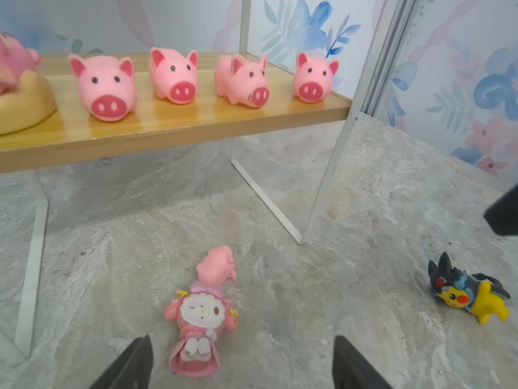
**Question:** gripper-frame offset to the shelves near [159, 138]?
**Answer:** The gripper should go 0.049 m left, 0.052 m up and 0.089 m forward.

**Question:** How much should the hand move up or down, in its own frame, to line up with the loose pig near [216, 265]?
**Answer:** Move 0.074 m down.

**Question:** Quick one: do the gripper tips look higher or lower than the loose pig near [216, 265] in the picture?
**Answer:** The gripper tips are lower in the picture.

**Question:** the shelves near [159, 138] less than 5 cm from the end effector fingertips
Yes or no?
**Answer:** No

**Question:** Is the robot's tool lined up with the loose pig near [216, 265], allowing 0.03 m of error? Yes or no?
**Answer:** No

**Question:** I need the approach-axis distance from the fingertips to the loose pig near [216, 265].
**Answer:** I'd say 0.132 m.

